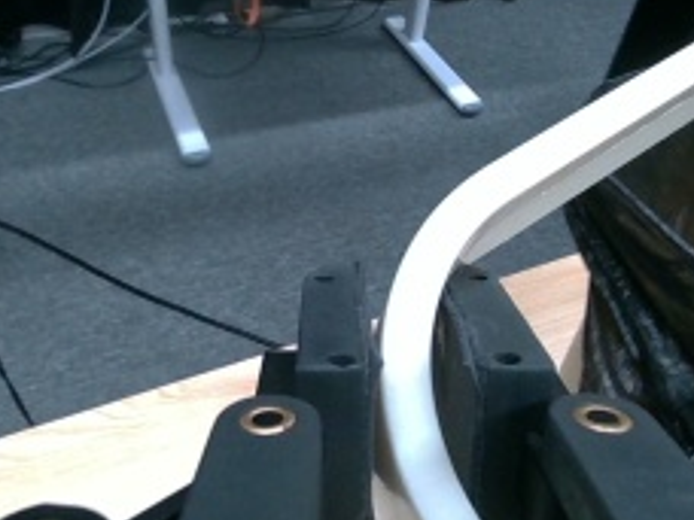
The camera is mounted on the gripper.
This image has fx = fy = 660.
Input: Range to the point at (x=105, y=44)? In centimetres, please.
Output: 179 centimetres.
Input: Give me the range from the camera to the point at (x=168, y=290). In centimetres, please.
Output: 129 centimetres or so.
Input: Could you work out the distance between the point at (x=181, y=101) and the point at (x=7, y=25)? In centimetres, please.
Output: Close to 59 centimetres.
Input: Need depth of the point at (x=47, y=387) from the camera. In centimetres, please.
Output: About 112 centimetres.
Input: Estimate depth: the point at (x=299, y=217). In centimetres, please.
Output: Approximately 146 centimetres.
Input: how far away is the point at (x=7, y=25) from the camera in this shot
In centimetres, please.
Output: Approximately 180 centimetres.
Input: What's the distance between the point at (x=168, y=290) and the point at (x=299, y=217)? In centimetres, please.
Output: About 34 centimetres.
